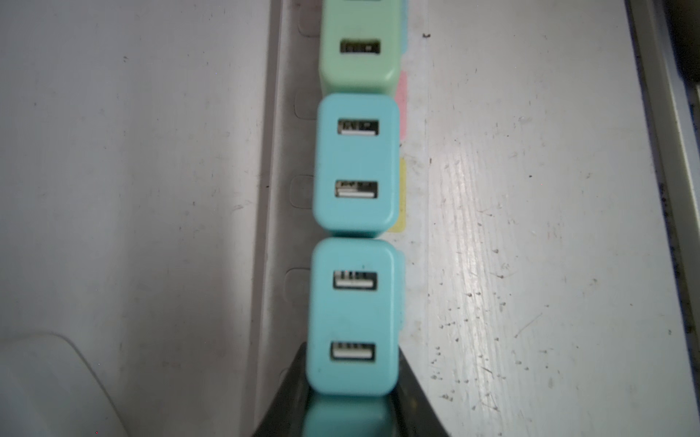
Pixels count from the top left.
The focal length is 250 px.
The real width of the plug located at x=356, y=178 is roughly 0.02 m.
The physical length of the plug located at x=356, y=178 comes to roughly 0.04 m.
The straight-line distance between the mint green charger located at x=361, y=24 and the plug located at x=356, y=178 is 0.05 m.
